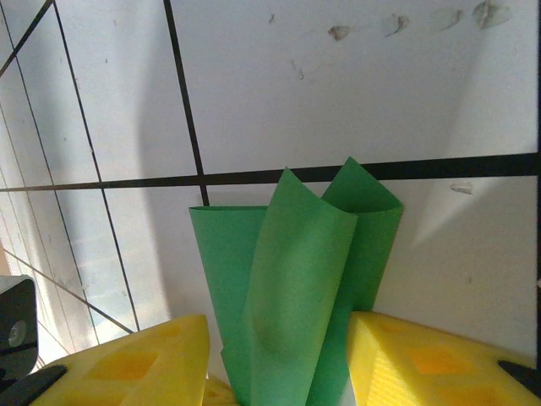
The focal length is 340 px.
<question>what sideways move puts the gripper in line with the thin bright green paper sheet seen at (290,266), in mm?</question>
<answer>3 millimeters right</answer>
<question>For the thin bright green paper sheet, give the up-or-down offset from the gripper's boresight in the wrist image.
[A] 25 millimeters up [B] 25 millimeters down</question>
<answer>[A]</answer>
